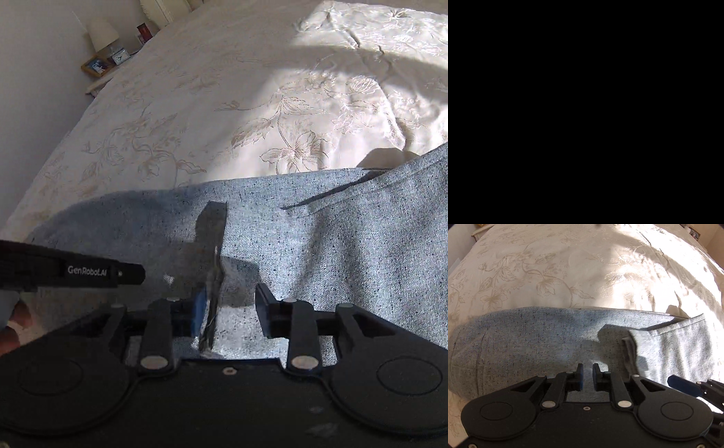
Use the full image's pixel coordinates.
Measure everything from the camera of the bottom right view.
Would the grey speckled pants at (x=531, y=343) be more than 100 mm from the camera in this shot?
Yes
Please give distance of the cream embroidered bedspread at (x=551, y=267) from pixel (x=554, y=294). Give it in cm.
Looks like 9 cm.
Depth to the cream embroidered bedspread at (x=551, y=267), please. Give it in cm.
27 cm.
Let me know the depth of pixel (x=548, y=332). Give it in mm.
It's about 193 mm away.
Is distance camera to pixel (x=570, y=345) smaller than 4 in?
No
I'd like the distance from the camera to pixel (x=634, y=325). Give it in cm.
Close to 23 cm.
